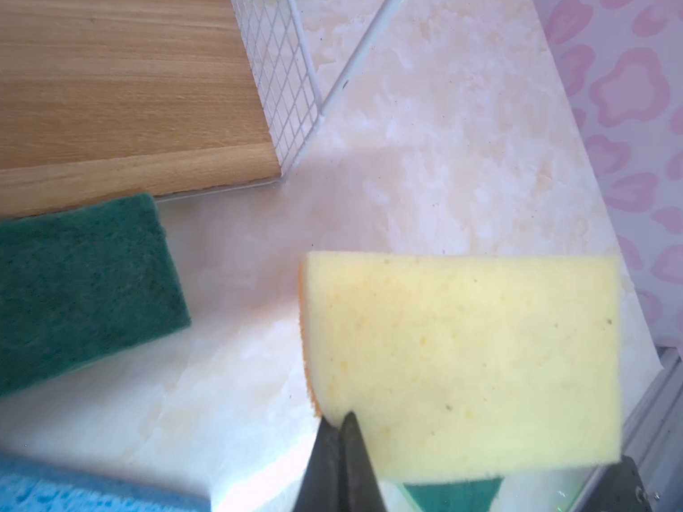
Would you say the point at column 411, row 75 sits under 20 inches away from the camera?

yep

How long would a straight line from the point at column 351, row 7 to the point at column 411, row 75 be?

~3.0 inches

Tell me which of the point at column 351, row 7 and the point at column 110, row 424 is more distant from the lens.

the point at column 351, row 7

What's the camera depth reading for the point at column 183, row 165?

~6.8 inches

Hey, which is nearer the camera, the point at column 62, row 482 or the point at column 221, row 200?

the point at column 62, row 482

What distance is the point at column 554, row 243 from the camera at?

~13.8 inches

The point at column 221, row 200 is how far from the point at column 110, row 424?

~4.9 inches

